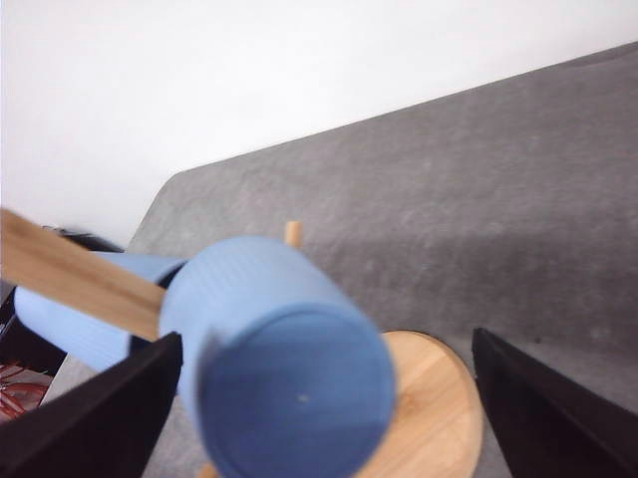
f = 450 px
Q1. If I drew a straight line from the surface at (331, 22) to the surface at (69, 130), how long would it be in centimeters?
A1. 69.2cm.

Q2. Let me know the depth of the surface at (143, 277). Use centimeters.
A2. 21.5cm.

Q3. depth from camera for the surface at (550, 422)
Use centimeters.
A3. 8.8cm.

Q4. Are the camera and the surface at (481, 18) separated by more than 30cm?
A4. Yes.

